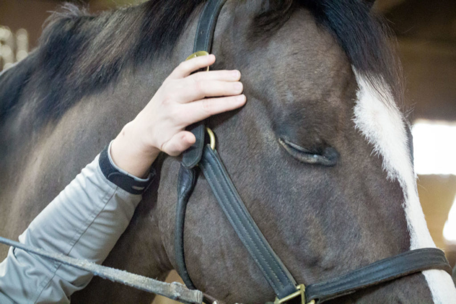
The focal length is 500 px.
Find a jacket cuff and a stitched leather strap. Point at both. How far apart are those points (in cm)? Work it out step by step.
Jacket cuff: at (122, 174), depth ≈ 75.2 cm
Stitched leather strap: at (245, 225), depth ≈ 70.6 cm
Difference in the image plane ≈ 19.6 cm
Depth difference = 75.2 - 70.6 = 4.6 cm
Distance = √(difference in the image plane² + depth difference²) = √(19.6² + 4.6²) = 20.1 cm
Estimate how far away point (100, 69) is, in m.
0.882
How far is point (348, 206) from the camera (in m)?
0.680
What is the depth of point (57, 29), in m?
0.984
